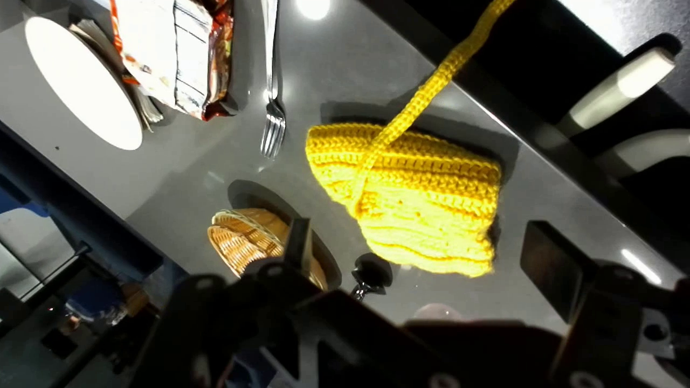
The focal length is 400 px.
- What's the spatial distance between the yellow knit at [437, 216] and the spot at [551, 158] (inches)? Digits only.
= 3.9
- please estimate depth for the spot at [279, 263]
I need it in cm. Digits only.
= 11.7
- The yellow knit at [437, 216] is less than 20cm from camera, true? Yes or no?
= no
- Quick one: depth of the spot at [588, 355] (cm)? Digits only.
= 7.5
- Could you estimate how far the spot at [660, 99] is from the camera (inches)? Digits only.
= 14.1
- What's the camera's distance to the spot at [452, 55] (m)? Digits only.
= 0.305
